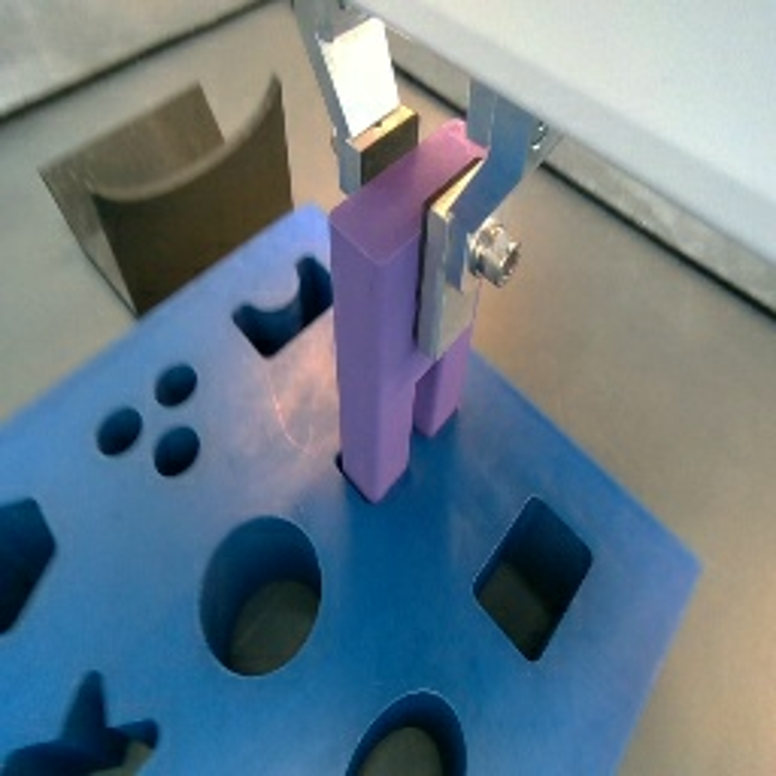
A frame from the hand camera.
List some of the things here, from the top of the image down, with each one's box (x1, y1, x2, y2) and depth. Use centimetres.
1. gray metal bracket: [39, 79, 291, 312], 25.4 cm
2. blue shape sorter board: [0, 209, 697, 776], 21.8 cm

